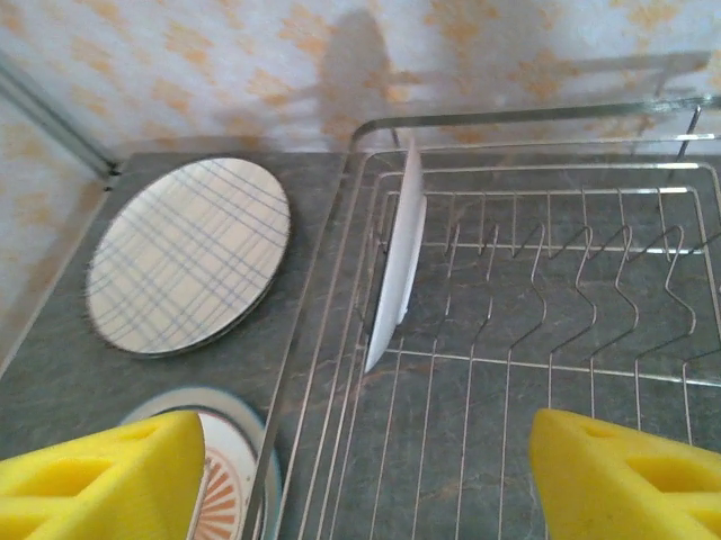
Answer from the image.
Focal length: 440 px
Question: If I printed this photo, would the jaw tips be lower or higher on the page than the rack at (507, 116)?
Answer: lower

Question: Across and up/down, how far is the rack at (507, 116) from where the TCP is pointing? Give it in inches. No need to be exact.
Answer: right: 5 inches / up: 1 inch

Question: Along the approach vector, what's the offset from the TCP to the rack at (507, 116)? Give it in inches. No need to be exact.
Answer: 13 inches

